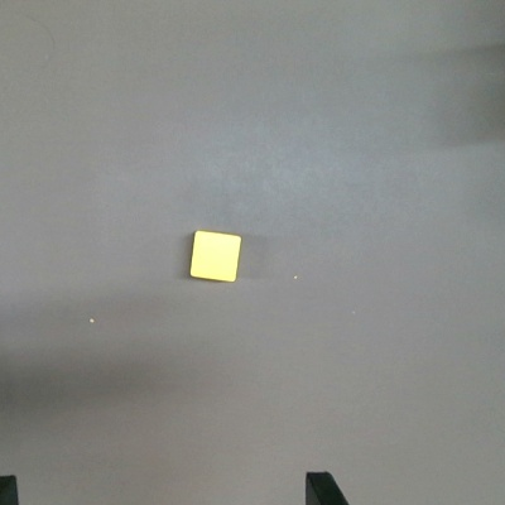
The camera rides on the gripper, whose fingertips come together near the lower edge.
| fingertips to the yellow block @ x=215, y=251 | 39.6 centimeters |
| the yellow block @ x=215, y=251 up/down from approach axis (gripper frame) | 7.4 centimeters up |
